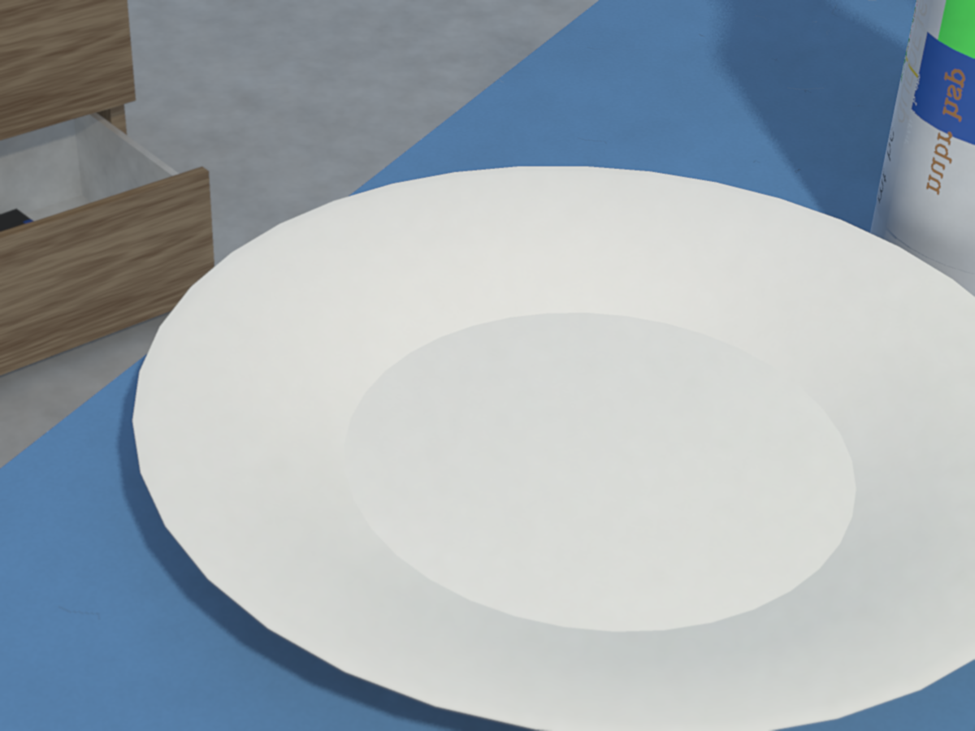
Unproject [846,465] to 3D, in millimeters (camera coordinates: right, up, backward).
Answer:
(66, -18, -308)

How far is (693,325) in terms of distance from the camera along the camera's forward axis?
1.125 feet

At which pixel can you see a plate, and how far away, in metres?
(580, 449), 0.308 metres

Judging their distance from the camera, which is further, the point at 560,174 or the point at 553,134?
the point at 553,134

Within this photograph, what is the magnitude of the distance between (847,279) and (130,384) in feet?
0.475

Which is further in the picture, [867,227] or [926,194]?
[867,227]

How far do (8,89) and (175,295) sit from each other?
0.864 ft

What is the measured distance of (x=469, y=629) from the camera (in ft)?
0.856

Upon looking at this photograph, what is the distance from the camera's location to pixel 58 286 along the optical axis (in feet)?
5.380

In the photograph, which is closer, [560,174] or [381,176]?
[560,174]

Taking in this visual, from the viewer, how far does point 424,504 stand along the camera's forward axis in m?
0.294

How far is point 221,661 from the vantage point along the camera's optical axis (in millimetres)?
266

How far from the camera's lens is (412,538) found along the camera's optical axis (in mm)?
286

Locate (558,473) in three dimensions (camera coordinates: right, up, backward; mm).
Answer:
(13, -19, -302)

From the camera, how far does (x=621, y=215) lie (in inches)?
14.12

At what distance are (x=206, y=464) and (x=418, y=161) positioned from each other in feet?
0.468

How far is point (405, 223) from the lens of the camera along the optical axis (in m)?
0.350
